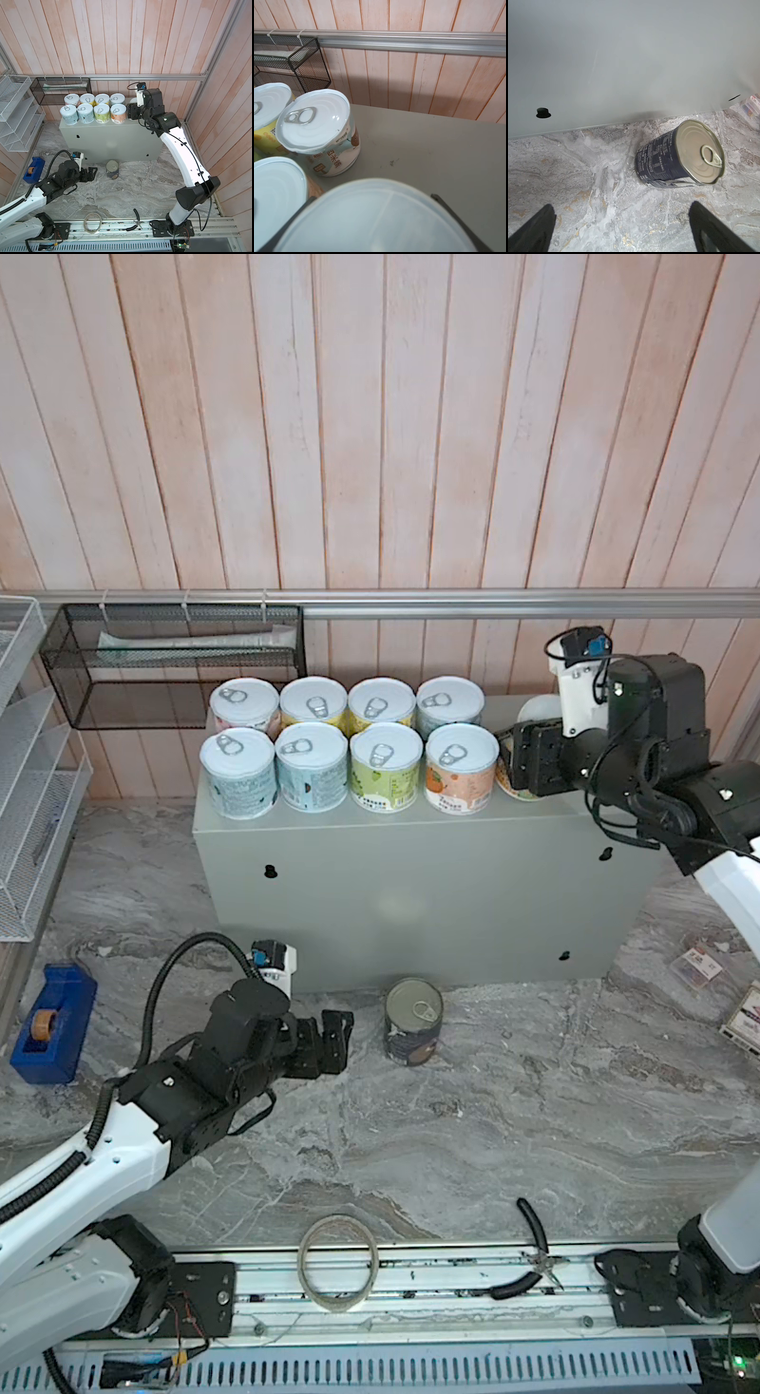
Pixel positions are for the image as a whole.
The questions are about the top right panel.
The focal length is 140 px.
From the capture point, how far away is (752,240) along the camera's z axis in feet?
0.998

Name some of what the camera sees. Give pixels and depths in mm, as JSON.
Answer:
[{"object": "taller dark navy can", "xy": [679, 153], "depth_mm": 160}]

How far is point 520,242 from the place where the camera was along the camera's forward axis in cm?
5.8

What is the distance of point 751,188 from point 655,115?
30.3cm

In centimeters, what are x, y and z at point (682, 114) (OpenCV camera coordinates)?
(10.8, -2.4, 33.4)

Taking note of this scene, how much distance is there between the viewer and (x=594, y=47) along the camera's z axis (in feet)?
0.318

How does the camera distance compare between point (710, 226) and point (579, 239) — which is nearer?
point (710, 226)

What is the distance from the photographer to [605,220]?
19.5 centimetres

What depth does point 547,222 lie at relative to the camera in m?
0.079

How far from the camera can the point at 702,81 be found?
20.7 cm

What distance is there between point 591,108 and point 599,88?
0.040m

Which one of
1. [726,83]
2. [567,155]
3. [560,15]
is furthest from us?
[726,83]

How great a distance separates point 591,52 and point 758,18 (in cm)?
13.9

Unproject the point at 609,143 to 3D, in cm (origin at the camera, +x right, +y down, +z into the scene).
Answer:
(-4.3, 2.8, 23.9)

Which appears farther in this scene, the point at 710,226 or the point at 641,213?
the point at 641,213

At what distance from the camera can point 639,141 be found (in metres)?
0.268

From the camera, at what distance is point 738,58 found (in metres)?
0.180

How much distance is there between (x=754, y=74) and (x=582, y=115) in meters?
0.272
